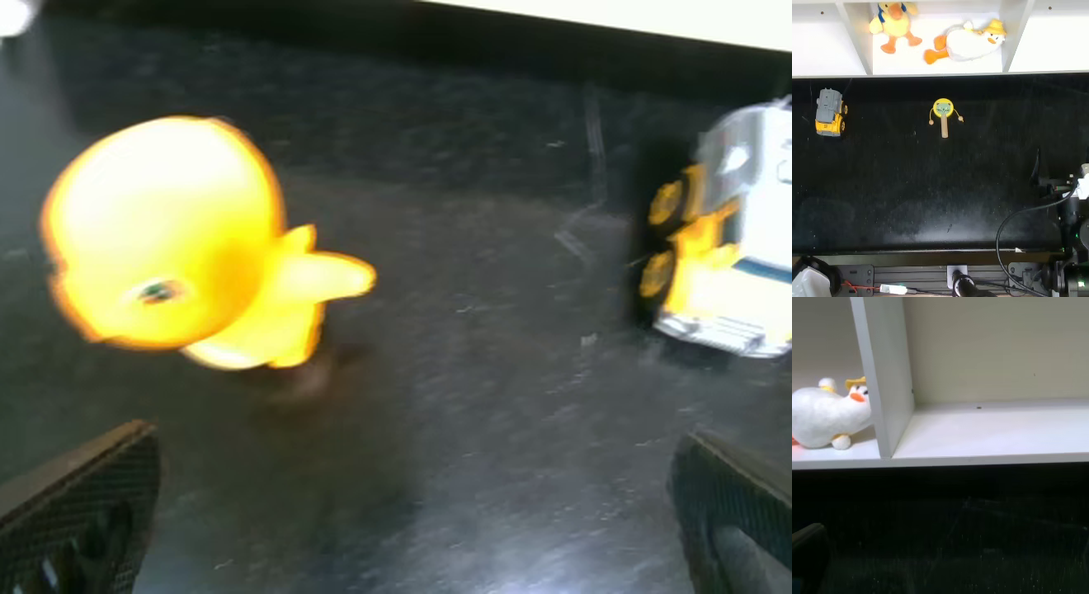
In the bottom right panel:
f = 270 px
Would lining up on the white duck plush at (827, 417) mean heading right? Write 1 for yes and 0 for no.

0

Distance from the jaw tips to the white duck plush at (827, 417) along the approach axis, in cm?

22.7 cm

